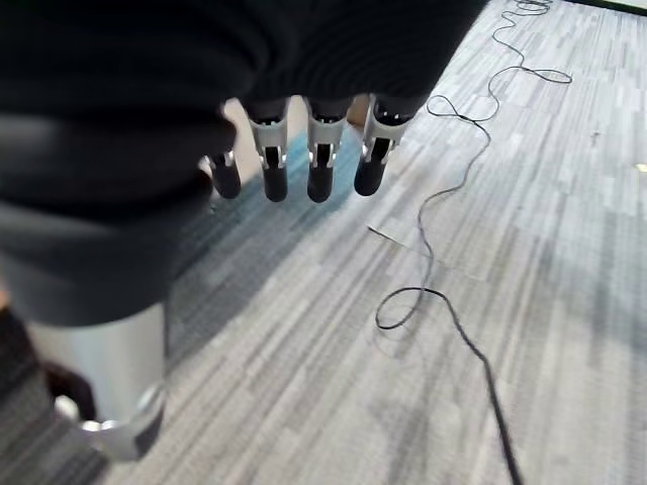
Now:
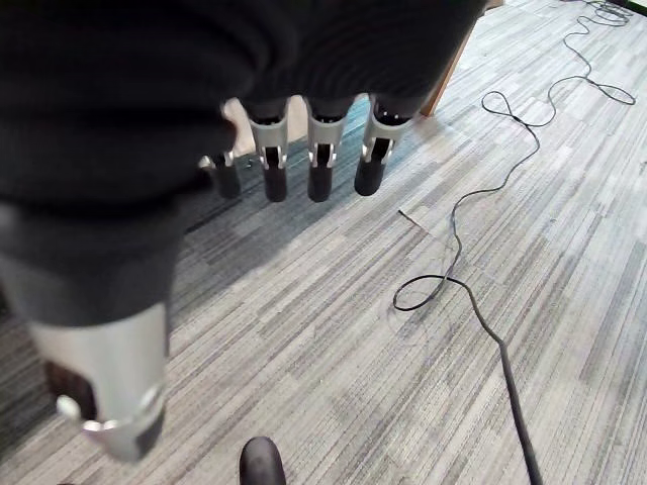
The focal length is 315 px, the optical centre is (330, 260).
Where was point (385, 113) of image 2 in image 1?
on the gripper
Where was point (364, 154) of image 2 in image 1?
on the gripper
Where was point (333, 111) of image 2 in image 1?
on the gripper
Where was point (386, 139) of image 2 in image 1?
on the gripper
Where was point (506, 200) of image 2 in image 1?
on the gripper
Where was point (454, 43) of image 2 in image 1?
on the gripper
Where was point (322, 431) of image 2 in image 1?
out of view
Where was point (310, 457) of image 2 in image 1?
out of view
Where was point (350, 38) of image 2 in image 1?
on the gripper
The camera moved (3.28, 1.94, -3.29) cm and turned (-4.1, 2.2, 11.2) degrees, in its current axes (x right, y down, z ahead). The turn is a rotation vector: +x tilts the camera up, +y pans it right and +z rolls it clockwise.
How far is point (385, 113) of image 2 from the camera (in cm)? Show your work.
Match in image 1: it moves with the camera, so can't triangulate
Depth by eye: about 13.5 cm
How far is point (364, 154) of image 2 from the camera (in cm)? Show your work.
Match in image 1: it moves with the camera, so can't triangulate
Depth by eye: about 16.4 cm
